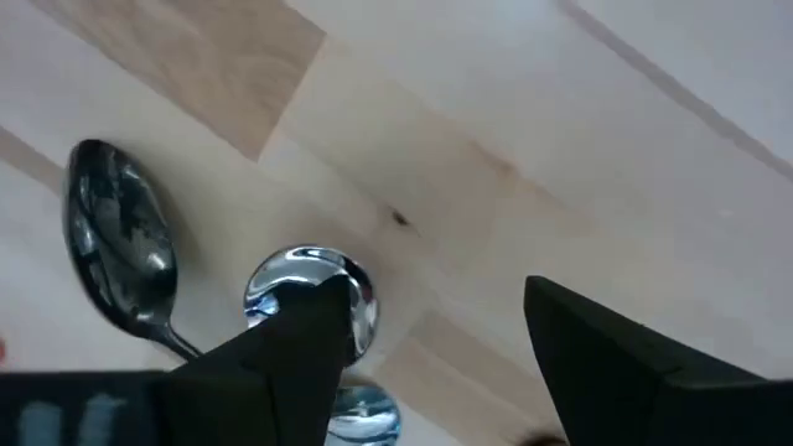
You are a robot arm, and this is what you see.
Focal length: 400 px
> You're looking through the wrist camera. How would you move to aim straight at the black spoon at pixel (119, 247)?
Left: 10.3 cm, up: 0.3 cm
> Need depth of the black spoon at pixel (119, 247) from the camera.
About 13.1 cm
